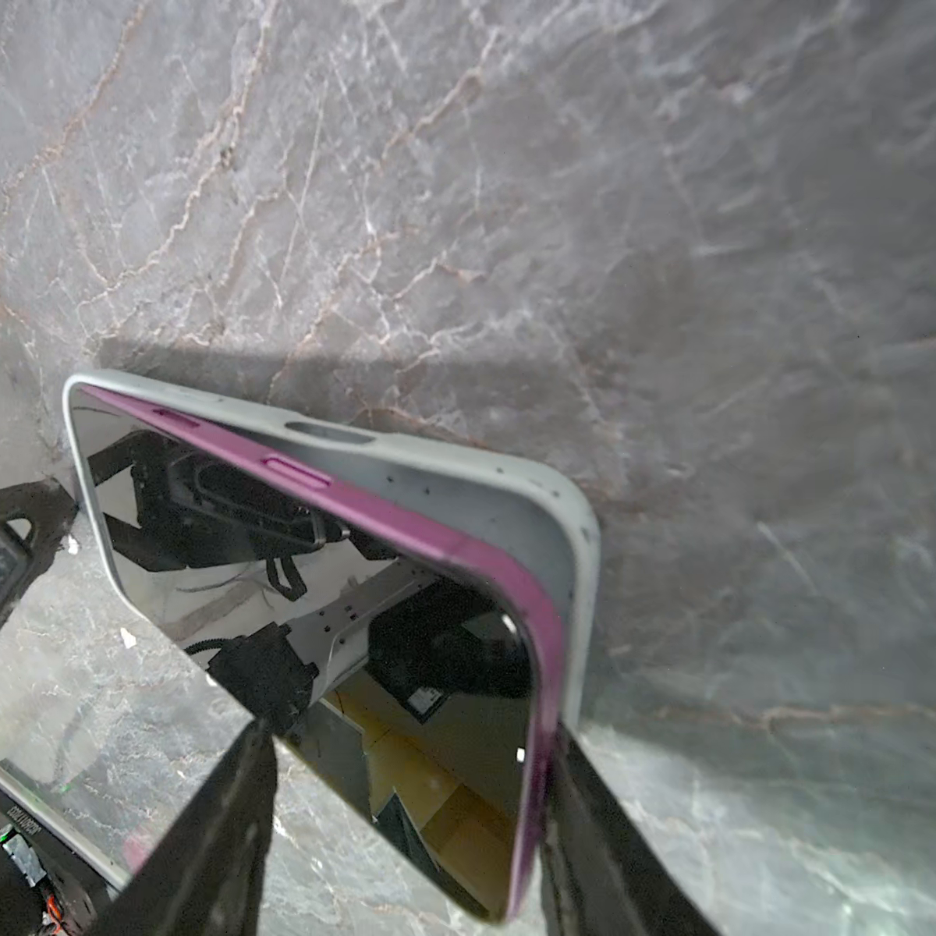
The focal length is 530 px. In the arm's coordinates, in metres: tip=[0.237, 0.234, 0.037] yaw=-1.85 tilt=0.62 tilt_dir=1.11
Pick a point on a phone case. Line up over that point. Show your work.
Phone case: at (512, 501)
Going straight down, the gripper lands at: (420, 716)
Error right in the picture ≈ 0.010 m
Error up in the picture ≈ 0.040 m
Picture right, in the arm's axes = (cos(yaw), sin(yaw)) = (cos(-1.85), sin(-1.85)) = (-0.276, -0.961)
Picture up, in the arm's axes = (-sin(yaw), cos(yaw)) = (0.961, -0.276)
Move = error right × picture right + error up × picture up = 0.010 × (-0.276, -0.961) + 0.040 × (0.961, -0.276) = (0.036, -0.021) m
Target = tip + move = (0.237, 0.234) + (0.036, -0.021) = (0.273, 0.213) m
Distance to move = √(0.036² + (-0.021)²) = 0.042 m
Already lined up (within 0.02 m)? 0.042 ≥ 0.02, so no
